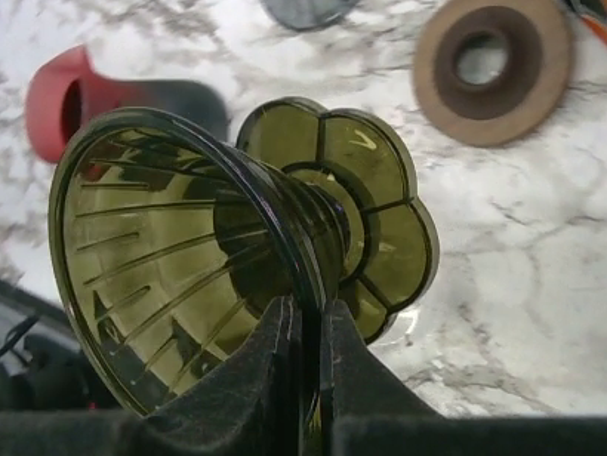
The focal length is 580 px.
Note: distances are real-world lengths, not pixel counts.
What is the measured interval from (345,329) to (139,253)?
0.370ft

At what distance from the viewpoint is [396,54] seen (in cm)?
40.3

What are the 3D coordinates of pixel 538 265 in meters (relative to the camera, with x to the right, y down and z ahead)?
(0.144, 0.023, 0.349)

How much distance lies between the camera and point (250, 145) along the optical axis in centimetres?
20.3

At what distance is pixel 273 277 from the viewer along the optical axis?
0.703 ft

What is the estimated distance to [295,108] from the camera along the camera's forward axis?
19.8 centimetres

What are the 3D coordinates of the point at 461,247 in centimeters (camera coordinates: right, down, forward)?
(10.4, 1.3, 37.7)

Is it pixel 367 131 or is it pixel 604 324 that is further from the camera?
pixel 604 324

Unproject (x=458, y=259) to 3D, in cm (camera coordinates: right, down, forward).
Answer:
(10.2, 2.1, 37.8)

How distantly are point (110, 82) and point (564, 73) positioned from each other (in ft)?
0.979

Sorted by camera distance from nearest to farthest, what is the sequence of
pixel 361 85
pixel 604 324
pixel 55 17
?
pixel 604 324
pixel 361 85
pixel 55 17

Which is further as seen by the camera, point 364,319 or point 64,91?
point 64,91

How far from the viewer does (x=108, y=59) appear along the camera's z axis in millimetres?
582

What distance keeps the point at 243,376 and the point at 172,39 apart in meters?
0.492

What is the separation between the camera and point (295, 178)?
0.611 ft

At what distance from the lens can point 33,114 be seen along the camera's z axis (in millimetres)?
432

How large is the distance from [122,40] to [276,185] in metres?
0.479

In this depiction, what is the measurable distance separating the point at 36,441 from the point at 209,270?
0.606 ft

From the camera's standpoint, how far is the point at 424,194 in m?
0.392

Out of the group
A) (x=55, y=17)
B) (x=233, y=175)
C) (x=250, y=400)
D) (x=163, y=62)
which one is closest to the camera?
(x=250, y=400)

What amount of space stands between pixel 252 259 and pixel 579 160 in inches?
8.77

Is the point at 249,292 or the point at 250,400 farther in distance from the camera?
the point at 249,292

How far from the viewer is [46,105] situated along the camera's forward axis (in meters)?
0.438
